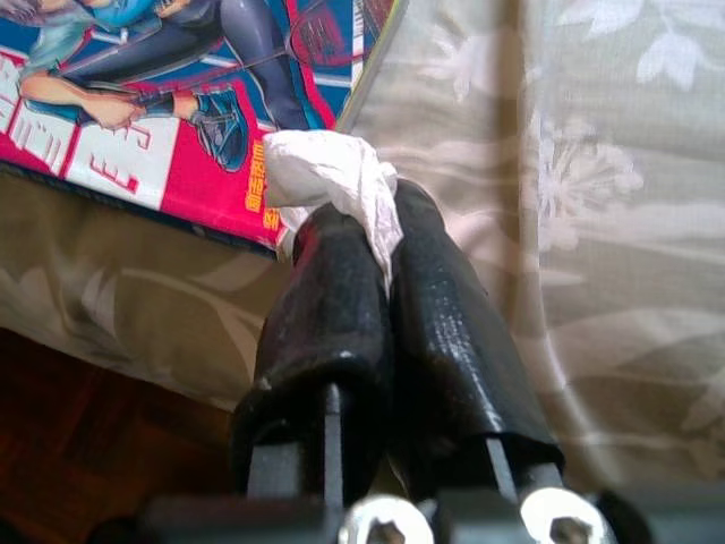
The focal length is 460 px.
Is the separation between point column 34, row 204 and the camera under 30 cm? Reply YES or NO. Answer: YES.
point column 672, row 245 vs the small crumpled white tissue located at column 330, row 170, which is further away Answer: Farther: point column 672, row 245
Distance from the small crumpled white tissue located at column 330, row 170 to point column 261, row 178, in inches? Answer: Best guess: 3.6 in.
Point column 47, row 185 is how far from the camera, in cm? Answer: Approximately 19.1 cm.
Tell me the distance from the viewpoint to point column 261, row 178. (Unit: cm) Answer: Somewhere near 17.1 cm.
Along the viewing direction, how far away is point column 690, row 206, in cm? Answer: Roughly 16.3 cm from the viewpoint.
